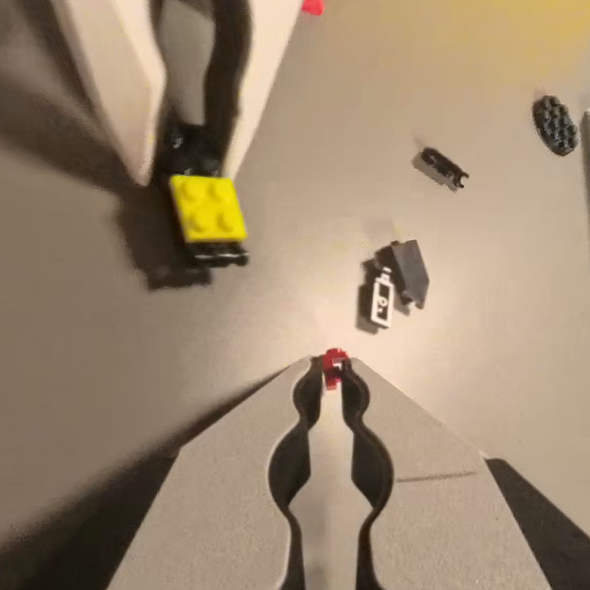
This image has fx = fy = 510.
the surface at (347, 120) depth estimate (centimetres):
20.4
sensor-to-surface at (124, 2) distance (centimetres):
12.4
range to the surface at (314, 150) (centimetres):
19.0
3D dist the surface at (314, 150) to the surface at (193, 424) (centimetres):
10.6
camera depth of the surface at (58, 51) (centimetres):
15.4
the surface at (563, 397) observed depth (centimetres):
21.5
